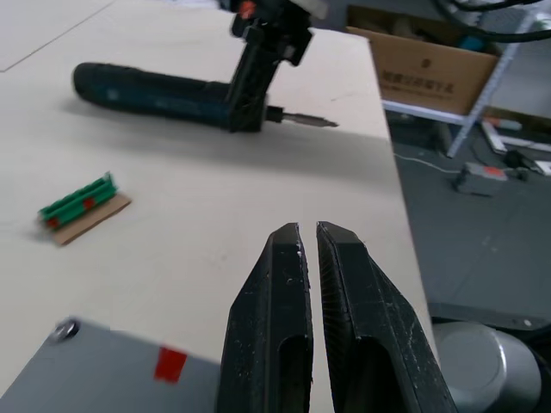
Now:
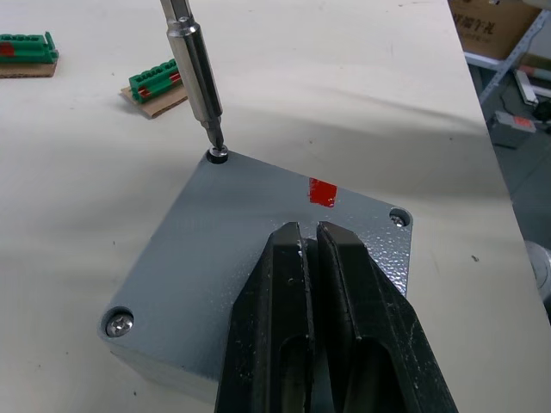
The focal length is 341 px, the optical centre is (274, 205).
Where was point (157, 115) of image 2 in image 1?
[68, 242]
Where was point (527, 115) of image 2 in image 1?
[498, 163]
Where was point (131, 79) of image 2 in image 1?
[41, 211]
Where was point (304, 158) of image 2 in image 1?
[213, 276]
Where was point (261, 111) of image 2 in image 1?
[177, 226]
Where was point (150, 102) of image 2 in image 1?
[63, 229]
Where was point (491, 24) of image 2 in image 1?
[450, 85]
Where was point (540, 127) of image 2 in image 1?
[511, 175]
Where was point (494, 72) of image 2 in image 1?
[460, 127]
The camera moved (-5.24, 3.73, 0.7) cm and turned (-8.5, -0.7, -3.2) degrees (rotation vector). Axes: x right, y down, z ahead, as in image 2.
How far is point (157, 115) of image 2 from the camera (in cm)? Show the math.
Same point in image 1: (68, 242)
Lens distortion: small
With the camera's turn undone = (68, 242) rotated by (8.5, 0.7, 3.2) degrees = (74, 180)
Parallax in x = 74 - 157 = -83 px
Pixels from centre = 74 - 274 = -200 px
Depth = (focal length * move right - pixels from centre * move ahead) / parallax = (341 * (-5.24) - (-200) * 0.7) / (-83) = (-1786.84 - (-140)) / (-83) = -1646.84 / (-83) = 19.8 cm
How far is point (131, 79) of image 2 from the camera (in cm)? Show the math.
Same point in image 1: (41, 211)
Lens distortion: small
With the camera's turn undone = (41, 211) rotated by (8.5, 0.7, 3.2) degrees = (46, 147)
Parallax in x = 46 - 131 = -85 px
Pixels from centre = 46 - 274 = -228 px
Depth = (focal length * move right - pixels from centre * move ahead) / parallax = (341 * (-5.24) - (-228) * 0.7) / (-85) = (-1786.84 - (-159.6)) / (-85) = -1627.24 / (-85) = 19.1 cm
